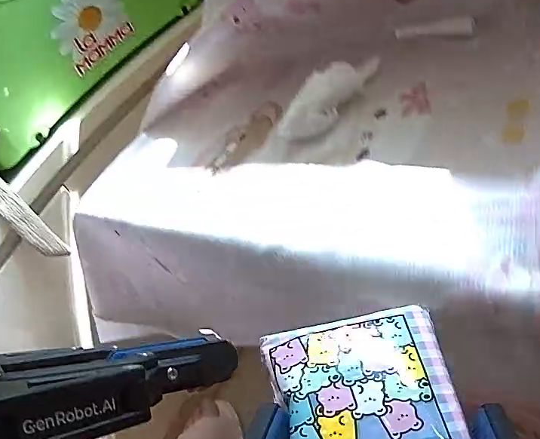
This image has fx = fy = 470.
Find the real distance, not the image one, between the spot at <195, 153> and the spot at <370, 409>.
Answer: 22.5 cm
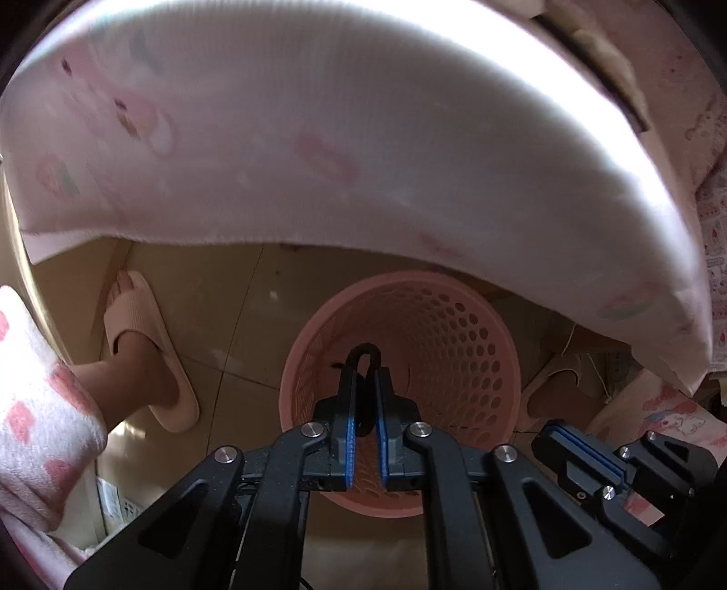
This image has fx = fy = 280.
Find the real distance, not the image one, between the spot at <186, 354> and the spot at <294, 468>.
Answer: 41.8 cm
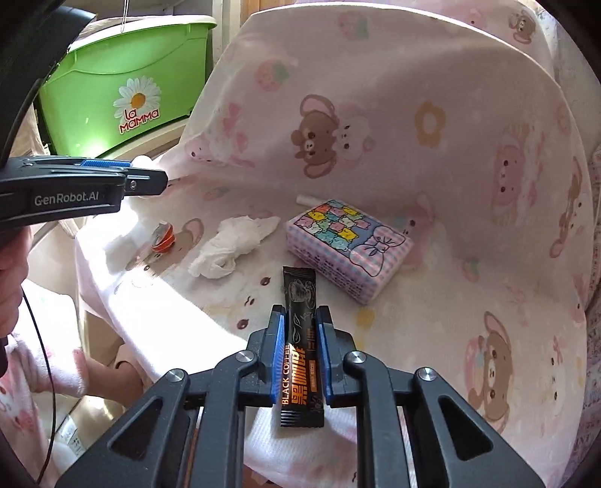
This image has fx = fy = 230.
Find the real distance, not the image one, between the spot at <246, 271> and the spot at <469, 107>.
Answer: 20.6 cm
